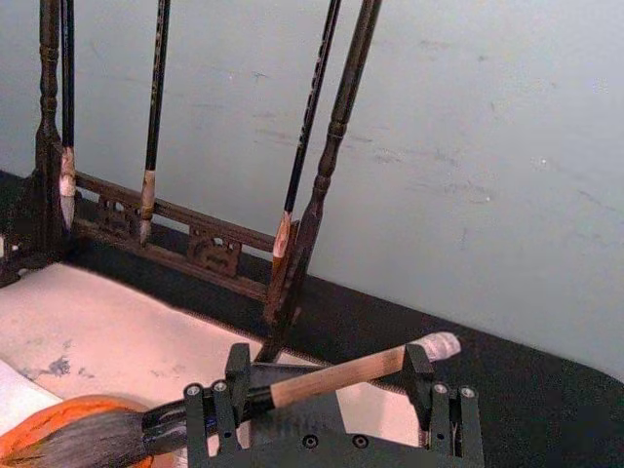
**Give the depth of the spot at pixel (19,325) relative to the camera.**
30.6 cm

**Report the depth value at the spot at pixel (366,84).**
40.5 cm

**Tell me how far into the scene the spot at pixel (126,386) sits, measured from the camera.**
27.7 cm

